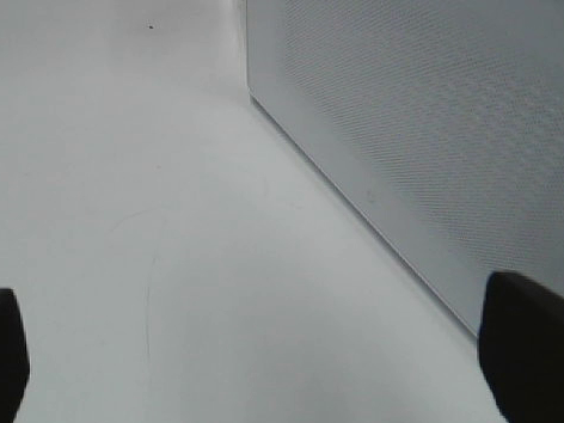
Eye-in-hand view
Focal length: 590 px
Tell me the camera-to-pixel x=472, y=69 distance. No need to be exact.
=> Pixel x=472, y=69 sits 290 millimeters from the camera.
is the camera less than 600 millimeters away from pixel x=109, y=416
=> yes
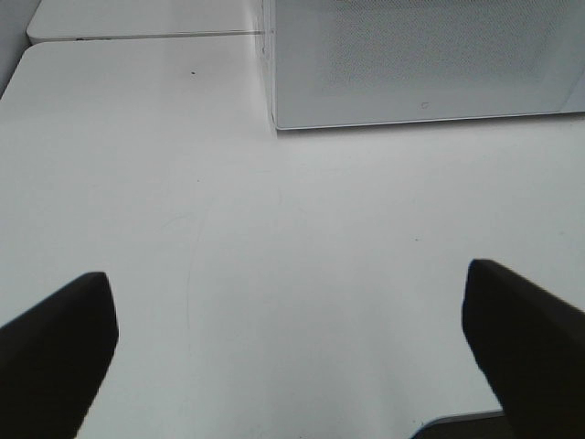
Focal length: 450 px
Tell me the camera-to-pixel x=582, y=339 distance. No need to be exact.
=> Pixel x=582, y=339 sits 80 millimeters from the camera.
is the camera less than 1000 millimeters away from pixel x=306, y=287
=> yes
